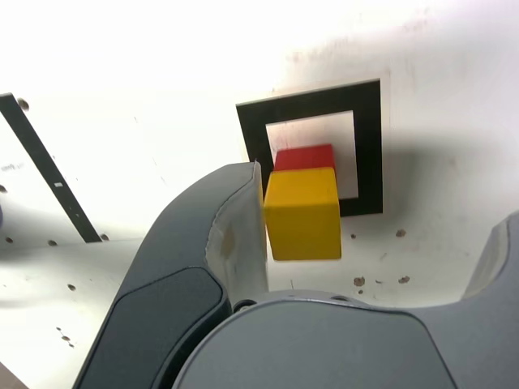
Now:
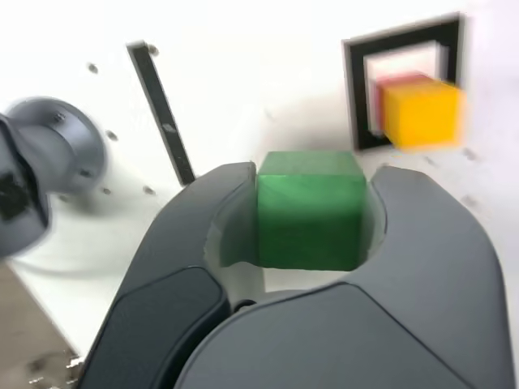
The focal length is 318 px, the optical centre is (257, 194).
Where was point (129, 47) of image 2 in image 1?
out of view
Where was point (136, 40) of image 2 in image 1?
[4, 93]
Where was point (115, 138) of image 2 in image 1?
[5, 191]
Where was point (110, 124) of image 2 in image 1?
out of view
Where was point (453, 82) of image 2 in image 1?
[371, 157]
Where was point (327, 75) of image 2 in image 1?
[223, 142]
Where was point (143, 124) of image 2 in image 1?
[30, 179]
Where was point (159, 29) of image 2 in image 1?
[25, 81]
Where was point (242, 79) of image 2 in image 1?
[129, 141]
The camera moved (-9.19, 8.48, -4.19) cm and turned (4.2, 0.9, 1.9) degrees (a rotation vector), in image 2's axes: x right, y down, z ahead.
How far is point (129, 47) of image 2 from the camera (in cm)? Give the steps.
Same point in image 1: out of view, so can't triangulate
Depth by eye ≈ 28.7 cm
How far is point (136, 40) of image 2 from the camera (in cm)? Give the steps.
Same point in image 1: (4, 93)
Lens distortion: small
Corrected for the turn = (4, 93) rotated by (-4.2, -0.9, -1.9) degrees = (-2, 125)
Disparity in x = -2 − 136 = -138 px
Pixels from centre = -2 − 257 = -259 px
Depth = (focal length × move right − pixels from centre × move ahead) / disparity = (318 × (-9.19) − (-259) × (-4.19)) / (-138) = (-2922.42 − 1085.21) / (-138) = -4007.63 / (-138) = 29.0 cm
